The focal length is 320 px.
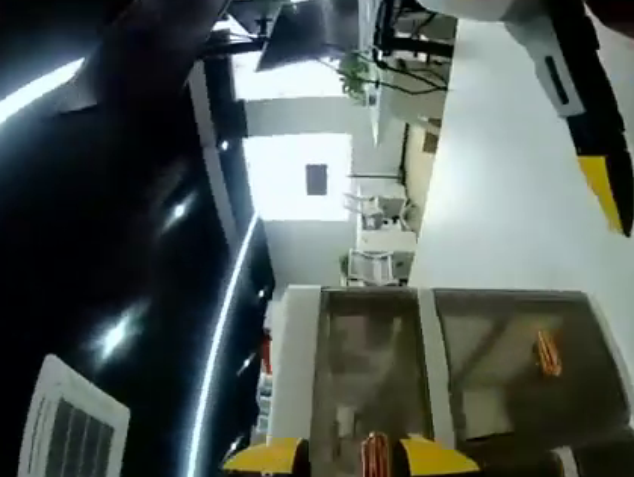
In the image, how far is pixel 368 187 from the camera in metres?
4.509

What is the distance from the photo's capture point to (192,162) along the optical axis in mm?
3888

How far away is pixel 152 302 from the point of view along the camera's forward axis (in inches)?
122.77

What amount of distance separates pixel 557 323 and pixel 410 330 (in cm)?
10.8

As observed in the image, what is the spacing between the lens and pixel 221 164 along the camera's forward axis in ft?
14.500

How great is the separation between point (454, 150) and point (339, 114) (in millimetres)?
4012

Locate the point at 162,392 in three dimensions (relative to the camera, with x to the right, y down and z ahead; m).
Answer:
(-1.835, 1.678, 3.053)

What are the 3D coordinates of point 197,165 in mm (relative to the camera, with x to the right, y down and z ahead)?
(-1608, -1007, 4022)

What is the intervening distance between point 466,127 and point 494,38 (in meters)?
0.192

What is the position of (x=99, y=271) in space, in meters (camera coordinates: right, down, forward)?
(-1.916, 0.206, 2.311)

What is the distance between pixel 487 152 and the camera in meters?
0.440

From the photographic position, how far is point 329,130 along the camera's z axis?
444.9cm

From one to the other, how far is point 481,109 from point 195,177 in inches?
159.97

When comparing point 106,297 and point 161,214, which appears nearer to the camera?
point 106,297

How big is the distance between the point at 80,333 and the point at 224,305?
2754 millimetres

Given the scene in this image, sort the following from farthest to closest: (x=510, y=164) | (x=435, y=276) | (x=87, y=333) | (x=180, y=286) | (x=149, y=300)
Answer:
(x=180, y=286) → (x=149, y=300) → (x=87, y=333) → (x=435, y=276) → (x=510, y=164)

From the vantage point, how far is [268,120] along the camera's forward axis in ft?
14.834

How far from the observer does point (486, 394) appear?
130 millimetres

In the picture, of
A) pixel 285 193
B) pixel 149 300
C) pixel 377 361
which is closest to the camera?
pixel 377 361

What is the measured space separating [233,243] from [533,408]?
16.585ft

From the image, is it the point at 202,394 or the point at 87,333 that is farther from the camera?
the point at 202,394

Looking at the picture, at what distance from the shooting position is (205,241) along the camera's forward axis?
4.294 meters

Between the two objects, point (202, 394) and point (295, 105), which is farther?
point (295, 105)
